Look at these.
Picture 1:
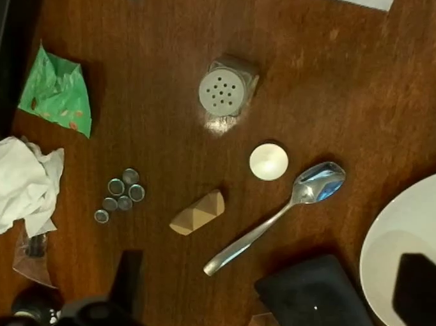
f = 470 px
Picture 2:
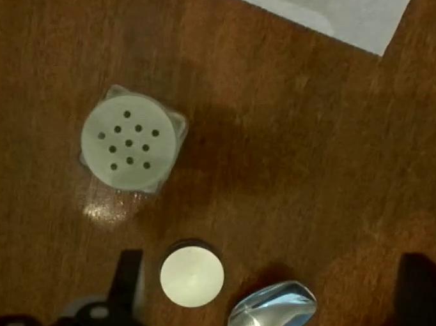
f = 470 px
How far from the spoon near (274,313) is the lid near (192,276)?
0.057 m

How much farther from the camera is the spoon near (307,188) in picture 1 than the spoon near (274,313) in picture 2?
0.204 m

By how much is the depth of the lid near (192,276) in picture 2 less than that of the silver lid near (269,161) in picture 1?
0.208 m

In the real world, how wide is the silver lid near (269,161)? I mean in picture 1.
0.042 m

